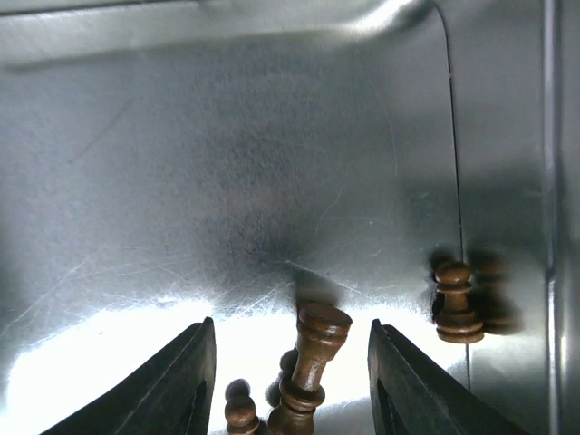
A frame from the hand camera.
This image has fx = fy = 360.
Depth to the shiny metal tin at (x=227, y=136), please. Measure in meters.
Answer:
Depth: 0.115 meters.
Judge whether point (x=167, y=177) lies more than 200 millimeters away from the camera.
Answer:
No.
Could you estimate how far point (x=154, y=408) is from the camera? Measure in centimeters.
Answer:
Maybe 5.7 centimeters.
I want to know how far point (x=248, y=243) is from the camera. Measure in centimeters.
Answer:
About 12.1 centimeters.
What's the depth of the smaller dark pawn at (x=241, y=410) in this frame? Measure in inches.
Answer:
Looks like 4.7 inches.
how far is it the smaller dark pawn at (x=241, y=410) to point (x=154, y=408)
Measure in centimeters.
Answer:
Around 7.2 centimeters.
